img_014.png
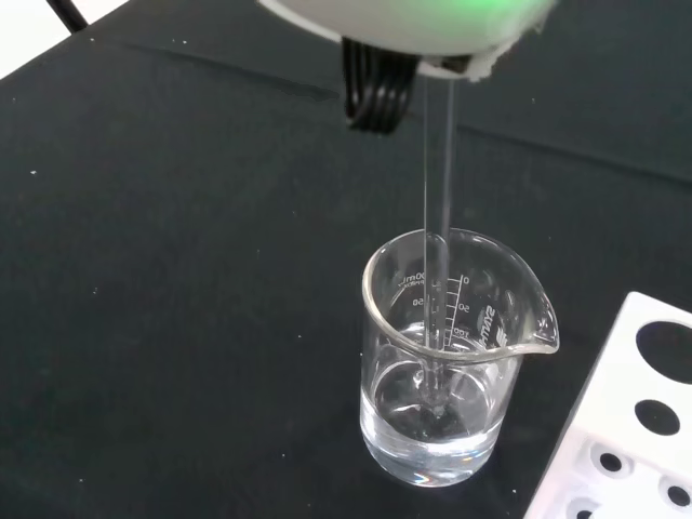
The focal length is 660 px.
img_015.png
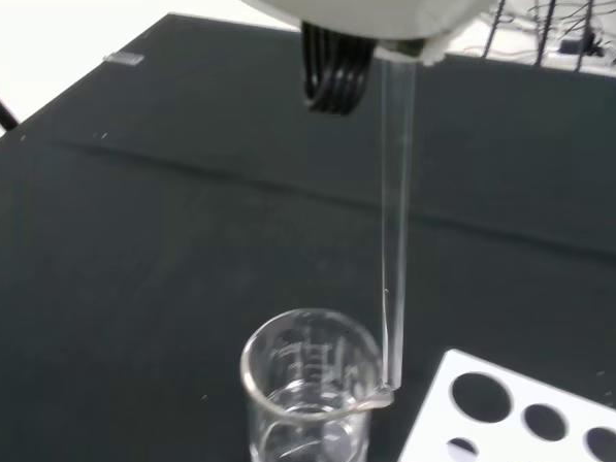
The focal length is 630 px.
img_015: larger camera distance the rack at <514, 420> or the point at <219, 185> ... the point at <219, 185>
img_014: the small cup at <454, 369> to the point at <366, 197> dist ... 8.5 inches
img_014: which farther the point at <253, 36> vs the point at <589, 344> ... the point at <253, 36>
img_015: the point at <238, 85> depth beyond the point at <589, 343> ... 11.4 inches
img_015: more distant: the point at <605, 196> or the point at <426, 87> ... the point at <426, 87>
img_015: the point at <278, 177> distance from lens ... 23.6 inches
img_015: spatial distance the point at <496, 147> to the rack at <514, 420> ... 15.5 inches
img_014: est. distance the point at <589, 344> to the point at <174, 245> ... 9.7 inches
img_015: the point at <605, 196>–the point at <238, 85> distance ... 16.2 inches
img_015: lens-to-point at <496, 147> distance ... 25.2 inches
